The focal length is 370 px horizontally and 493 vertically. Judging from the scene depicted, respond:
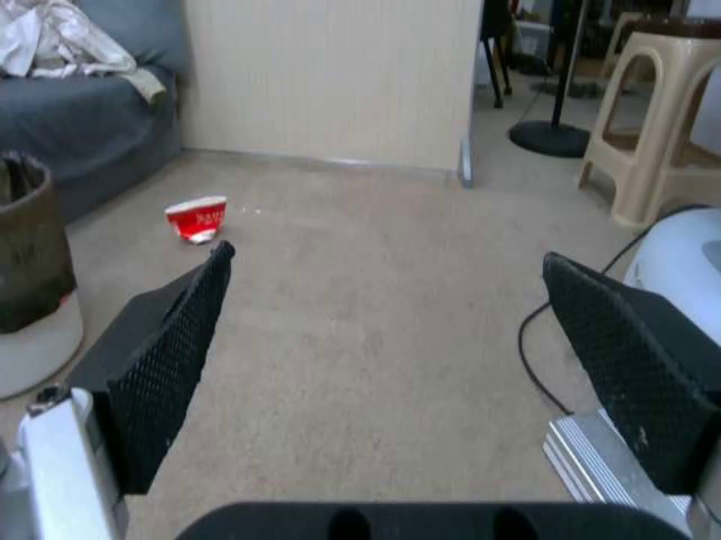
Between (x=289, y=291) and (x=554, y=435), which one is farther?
(x=289, y=291)

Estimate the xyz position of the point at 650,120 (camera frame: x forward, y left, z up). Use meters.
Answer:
(1.012, -0.811, 0.321)

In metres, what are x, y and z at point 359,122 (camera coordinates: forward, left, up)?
(1.421, 0.005, 0.438)

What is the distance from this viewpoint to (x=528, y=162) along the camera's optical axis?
1525 mm

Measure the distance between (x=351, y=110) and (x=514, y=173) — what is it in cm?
66.4

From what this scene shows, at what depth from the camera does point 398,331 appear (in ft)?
2.491

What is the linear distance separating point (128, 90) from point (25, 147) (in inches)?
14.24

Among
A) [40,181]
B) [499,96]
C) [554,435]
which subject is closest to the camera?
[554,435]

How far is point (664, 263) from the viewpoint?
1.772 feet

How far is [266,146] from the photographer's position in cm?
151.3

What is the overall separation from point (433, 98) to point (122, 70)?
1.070 m

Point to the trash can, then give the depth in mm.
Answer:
(31,256), 590 mm

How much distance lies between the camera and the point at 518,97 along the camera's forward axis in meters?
2.476

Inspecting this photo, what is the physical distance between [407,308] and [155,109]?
3.525 feet

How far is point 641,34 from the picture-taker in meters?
1.055

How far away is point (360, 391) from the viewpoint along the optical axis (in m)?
0.640

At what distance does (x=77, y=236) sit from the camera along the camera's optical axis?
1036 millimetres

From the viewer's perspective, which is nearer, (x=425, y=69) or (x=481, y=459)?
(x=481, y=459)
